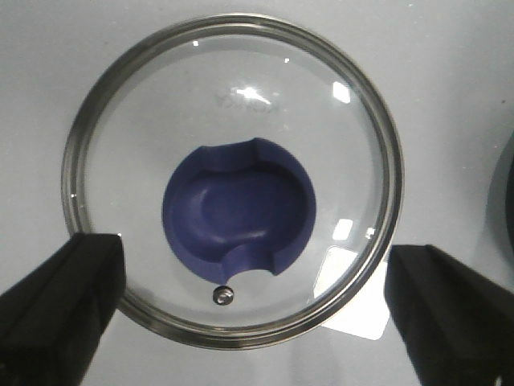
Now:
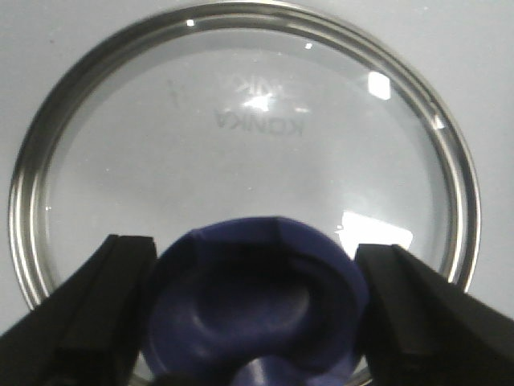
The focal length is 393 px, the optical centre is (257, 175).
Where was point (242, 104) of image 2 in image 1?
[236, 90]
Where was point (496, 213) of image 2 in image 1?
[425, 173]
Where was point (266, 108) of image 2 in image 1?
[252, 94]
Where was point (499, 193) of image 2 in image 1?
[426, 157]
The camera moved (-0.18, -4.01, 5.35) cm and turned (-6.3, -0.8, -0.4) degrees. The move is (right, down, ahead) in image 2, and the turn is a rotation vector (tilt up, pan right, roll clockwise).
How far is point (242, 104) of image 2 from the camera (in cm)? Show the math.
In image 1: (236, 90)
Lens distortion: small
Without the rotation = (236, 90) rotated by (6.3, 0.8, 0.4) degrees = (242, 43)
Disparity in y = 43 - 104 = -61 px
Pixels from centre = 43 - 175 = -132 px
Depth = (focal length * move down - pixels from centre * move ahead) / disparity = (393 * (-4.01) - (-132) * 5.35) / (-61) = (-1575.93 - (-706.2)) / (-61) = -869.73 / (-61) = 14.3 cm
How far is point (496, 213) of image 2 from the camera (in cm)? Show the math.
In image 1: (425, 173)
Lens distortion: small
Without the rotation = (425, 173) rotated by (6.3, 0.8, 0.4) degrees = (433, 131)
Disparity in y = 131 - 213 = -82 px
Pixels from centre = 131 - 175 = -44 px
Depth = (focal length * move down - pixels from centre * move ahead) / disparity = (393 * (-4.01) - (-44) * 5.35) / (-82) = (-1575.93 - (-235.4)) / (-82) = -1340.53 / (-82) = 16.3 cm
